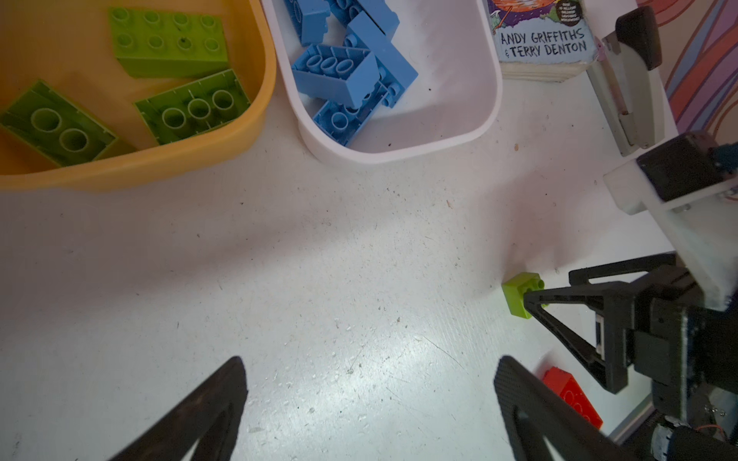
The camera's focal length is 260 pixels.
<question>How close are the fingertips to the white tub at (x=459, y=79), distance-wise? Reply in plain English.</question>
<answer>The distance from the fingertips to the white tub at (x=459, y=79) is 22.8 cm.</answer>
